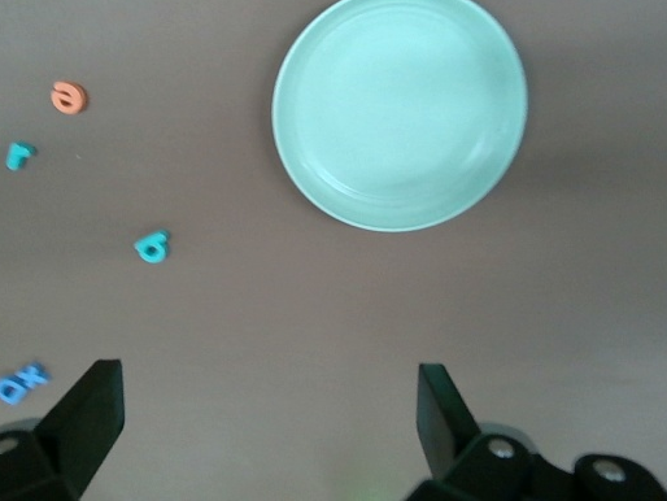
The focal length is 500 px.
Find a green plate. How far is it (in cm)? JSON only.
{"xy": [401, 92], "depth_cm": 40.9}
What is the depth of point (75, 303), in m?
0.502
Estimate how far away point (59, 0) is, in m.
0.396
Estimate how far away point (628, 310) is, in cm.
48.0
